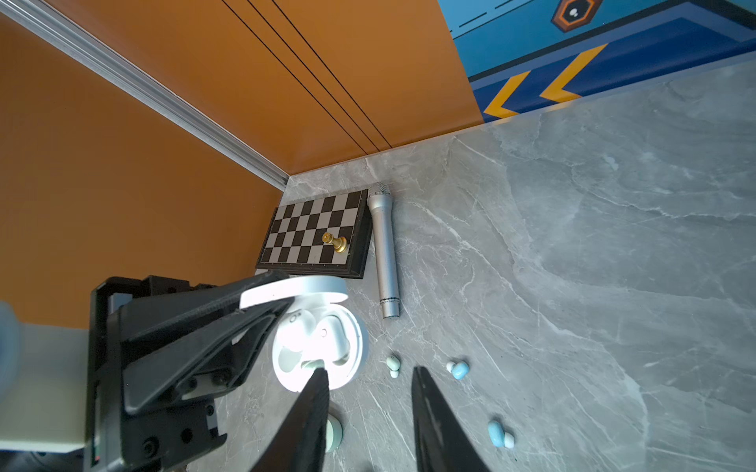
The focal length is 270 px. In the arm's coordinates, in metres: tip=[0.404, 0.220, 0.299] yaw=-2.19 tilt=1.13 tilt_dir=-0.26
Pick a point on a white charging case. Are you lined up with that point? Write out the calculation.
White charging case: at (319, 292)
Where the gripper would land if lowered vertically: (520, 389)
Gap right in the image ≈ -0.032 m
Gap up in the image ≈ 0.036 m
Image right, in the arm's axes = (cos(yaw), sin(yaw)) = (cos(-2.19), sin(-2.19)) = (-0.580, -0.814)
Image up, in the arm's axes = (-sin(yaw), cos(yaw)) = (0.814, -0.580)
Move = gap right · image right + gap up · image up = -0.032 · (-0.580, -0.814) + 0.036 · (0.814, -0.580) = (0.048, 0.005) m
New position = tip + move = (0.404, 0.220) + (0.048, 0.005) = (0.452, 0.225) m
Distance to move = √(0.048² + 0.005²) = 0.048 m
Lined up (within 0.02 m)? 0.048 ≥ 0.02, so no
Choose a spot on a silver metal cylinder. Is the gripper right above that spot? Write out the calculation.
Silver metal cylinder: at (379, 195)
Where the gripper would land if lowered vertically: (520, 389)
Gap right in the image ≈ -0.145 m
Gap up in the image ≈ 0.287 m
Image right, in the arm's axes = (cos(yaw), sin(yaw)) = (cos(-2.19), sin(-2.19)) = (-0.580, -0.814)
Image up, in the arm's axes = (-sin(yaw), cos(yaw)) = (0.814, -0.580)
Move = gap right · image right + gap up · image up = -0.145 · (-0.580, -0.814) + 0.287 · (0.814, -0.580) = (0.318, -0.048) m
New position = tip + move = (0.404, 0.220) + (0.318, -0.048) = (0.722, 0.172) m
Distance to move = √(0.318² + (-0.048)²) = 0.322 m
Lined up (within 0.02 m)? 0.322 ≥ 0.02, so no
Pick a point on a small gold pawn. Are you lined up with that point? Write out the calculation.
Small gold pawn: at (340, 243)
Where the gripper would land if lowered vertically: (520, 389)
Gap right in the image ≈ -0.229 m
Gap up in the image ≈ 0.220 m
Image right, in the arm's axes = (cos(yaw), sin(yaw)) = (cos(-2.19), sin(-2.19)) = (-0.580, -0.814)
Image up, in the arm's axes = (-sin(yaw), cos(yaw)) = (0.814, -0.580)
Move = gap right · image right + gap up · image up = -0.229 · (-0.580, -0.814) + 0.220 · (0.814, -0.580) = (0.312, 0.059) m
New position = tip + move = (0.404, 0.220) + (0.312, 0.059) = (0.716, 0.279) m
Distance to move = √(0.312² + 0.059²) = 0.318 m
Lined up (within 0.02 m)? 0.318 ≥ 0.02, so no
